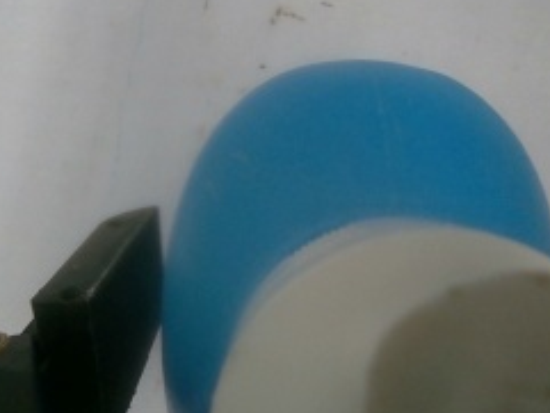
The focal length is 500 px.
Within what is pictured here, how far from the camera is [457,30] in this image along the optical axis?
0.216m

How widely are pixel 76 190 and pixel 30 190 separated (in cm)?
2.1

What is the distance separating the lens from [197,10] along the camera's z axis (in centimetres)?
21.4

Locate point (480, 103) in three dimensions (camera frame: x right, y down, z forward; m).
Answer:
(0.088, -0.044, 0.216)

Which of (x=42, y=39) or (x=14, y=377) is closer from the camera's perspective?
(x=14, y=377)

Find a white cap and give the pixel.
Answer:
(453, 373)

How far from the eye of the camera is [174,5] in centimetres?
21.4

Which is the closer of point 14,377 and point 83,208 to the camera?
point 14,377

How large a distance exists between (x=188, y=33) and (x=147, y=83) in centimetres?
2.8

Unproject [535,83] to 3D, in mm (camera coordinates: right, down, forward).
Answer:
(112, -53, 218)

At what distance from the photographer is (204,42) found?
0.215 m

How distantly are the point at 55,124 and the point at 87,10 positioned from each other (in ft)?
0.167

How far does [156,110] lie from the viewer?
21.7 cm

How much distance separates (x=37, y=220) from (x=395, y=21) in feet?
0.590

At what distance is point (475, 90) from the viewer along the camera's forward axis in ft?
0.715

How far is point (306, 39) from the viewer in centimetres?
21.6

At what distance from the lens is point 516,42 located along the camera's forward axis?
21.7cm
